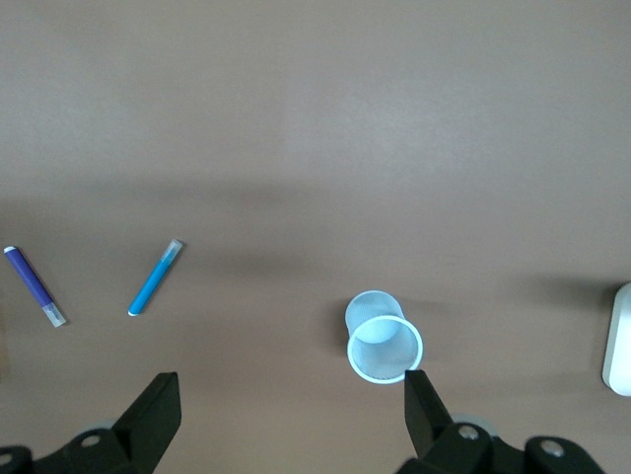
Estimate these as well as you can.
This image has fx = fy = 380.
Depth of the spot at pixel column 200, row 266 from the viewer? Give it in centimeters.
Approx. 54 centimeters
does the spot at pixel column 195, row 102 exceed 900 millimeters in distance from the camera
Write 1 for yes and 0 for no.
0
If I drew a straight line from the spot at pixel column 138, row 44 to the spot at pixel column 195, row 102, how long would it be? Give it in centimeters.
Approx. 10 centimeters
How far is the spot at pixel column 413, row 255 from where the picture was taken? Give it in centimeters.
Approx. 53 centimeters
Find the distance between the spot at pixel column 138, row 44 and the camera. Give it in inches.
Approx. 19 inches
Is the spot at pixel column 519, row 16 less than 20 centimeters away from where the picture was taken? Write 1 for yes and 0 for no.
0
